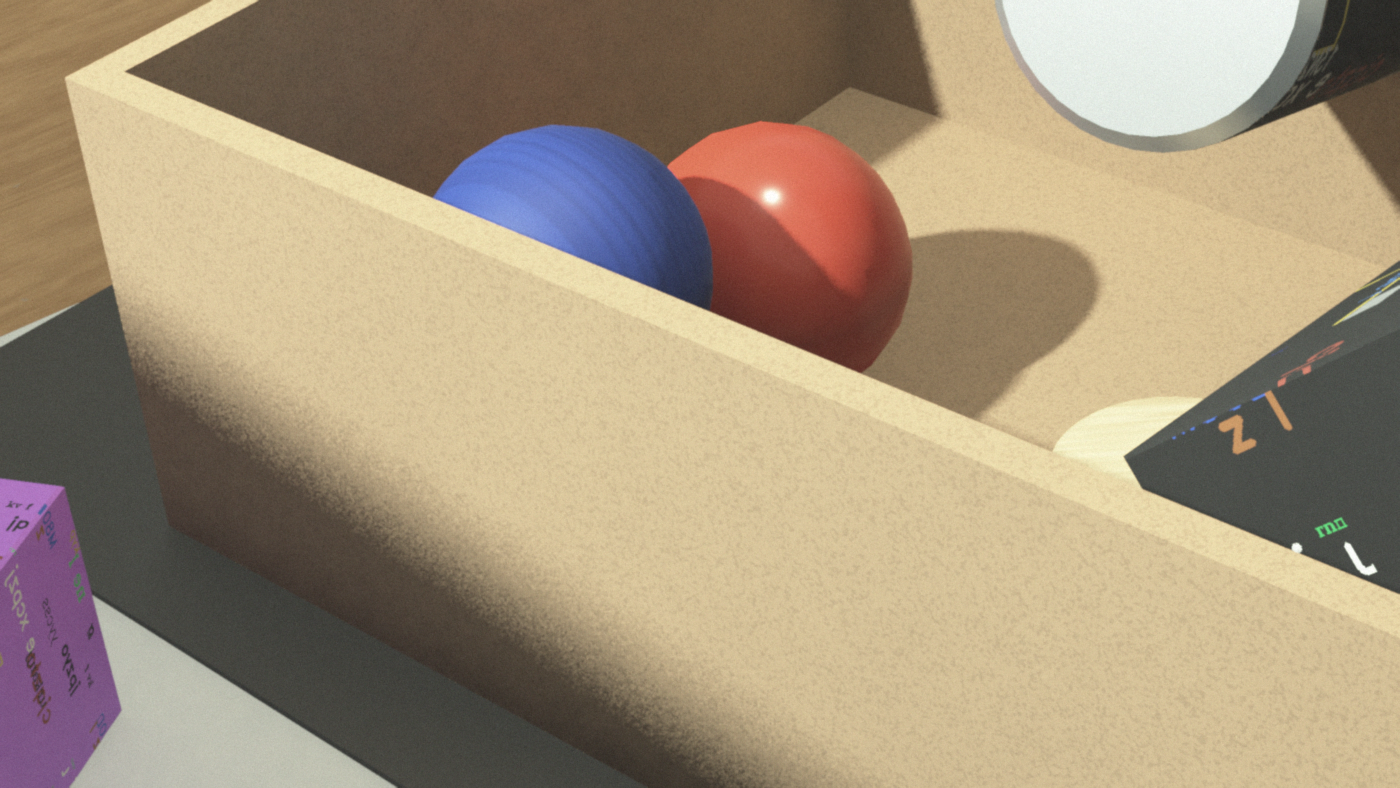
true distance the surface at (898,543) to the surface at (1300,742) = 78 mm.
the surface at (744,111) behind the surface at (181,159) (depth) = 191 mm.
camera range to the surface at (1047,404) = 653 mm.
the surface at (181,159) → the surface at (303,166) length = 37 mm.
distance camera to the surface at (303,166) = 537 mm.
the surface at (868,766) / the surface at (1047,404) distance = 171 mm.
